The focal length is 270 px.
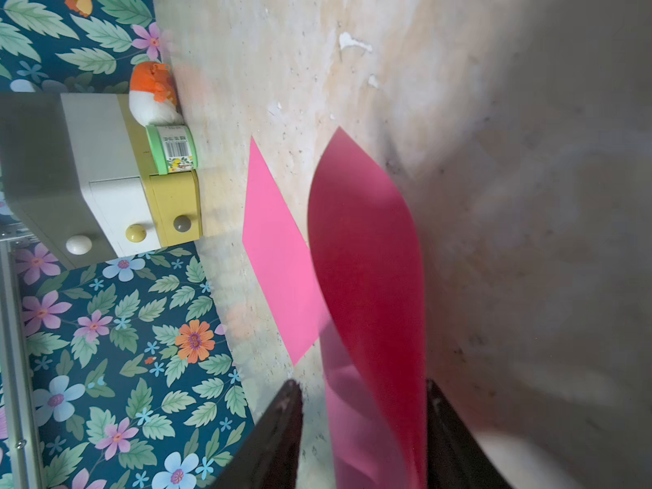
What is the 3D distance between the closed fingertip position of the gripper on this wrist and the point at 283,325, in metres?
0.188

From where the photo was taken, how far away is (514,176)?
0.064 metres

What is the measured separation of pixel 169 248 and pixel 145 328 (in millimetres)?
212

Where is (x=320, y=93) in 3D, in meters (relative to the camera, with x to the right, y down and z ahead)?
(-0.002, -0.065, 0.125)

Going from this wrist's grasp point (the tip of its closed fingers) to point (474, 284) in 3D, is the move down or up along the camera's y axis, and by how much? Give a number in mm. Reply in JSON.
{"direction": "up", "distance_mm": 37}

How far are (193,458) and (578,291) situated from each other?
0.868 m

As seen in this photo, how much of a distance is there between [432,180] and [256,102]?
0.499 feet

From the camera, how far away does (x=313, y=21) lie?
11.6 cm

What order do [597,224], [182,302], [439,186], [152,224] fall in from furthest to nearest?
1. [182,302]
2. [152,224]
3. [439,186]
4. [597,224]

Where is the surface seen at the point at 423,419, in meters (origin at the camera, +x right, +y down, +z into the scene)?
(0.026, 0.043, 0.072)

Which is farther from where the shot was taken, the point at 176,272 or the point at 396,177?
the point at 176,272

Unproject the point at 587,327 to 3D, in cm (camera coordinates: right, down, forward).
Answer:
(6.1, 1.8, 5.8)

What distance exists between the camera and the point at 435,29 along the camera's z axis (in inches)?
2.82

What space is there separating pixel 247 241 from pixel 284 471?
0.821ft

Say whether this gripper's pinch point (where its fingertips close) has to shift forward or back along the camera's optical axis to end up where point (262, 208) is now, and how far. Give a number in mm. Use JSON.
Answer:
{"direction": "forward", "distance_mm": 143}

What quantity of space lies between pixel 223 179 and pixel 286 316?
175mm

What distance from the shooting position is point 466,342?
0.089 metres

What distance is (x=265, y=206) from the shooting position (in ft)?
0.752

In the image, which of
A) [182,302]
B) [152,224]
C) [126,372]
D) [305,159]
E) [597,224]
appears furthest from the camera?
[182,302]

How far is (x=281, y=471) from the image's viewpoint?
0.264ft

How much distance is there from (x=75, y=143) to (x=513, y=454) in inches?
23.41

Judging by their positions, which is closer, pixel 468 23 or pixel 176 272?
pixel 468 23

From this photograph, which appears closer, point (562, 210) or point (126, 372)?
point (562, 210)

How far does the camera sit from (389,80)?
0.090 m

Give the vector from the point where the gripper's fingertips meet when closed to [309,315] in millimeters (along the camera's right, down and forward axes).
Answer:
(-20, 0, 111)

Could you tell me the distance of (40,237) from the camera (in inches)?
17.24

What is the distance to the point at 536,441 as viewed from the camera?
0.077 m
